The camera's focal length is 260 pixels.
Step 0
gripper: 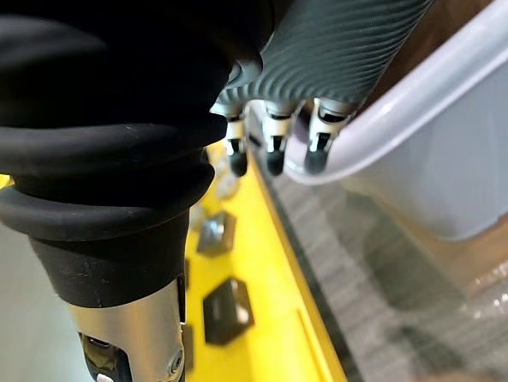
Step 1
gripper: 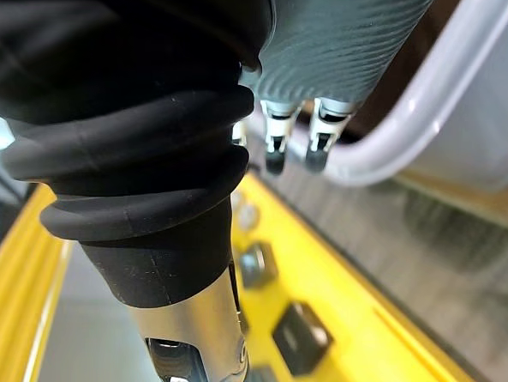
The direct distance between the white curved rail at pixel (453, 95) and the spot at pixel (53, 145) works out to 218 mm.
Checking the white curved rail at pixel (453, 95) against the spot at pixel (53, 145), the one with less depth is the spot at pixel (53, 145).
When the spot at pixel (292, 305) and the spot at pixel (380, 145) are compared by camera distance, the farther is the spot at pixel (292, 305).
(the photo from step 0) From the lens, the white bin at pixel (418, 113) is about 160 mm away.
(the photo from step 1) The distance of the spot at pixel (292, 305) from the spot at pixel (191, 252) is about 555 mm.
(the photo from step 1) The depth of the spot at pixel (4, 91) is 40 mm.
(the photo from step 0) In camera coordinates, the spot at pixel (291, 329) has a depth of 443 mm.
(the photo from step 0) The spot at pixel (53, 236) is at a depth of 45 mm.
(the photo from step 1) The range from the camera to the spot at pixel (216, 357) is 87 mm.
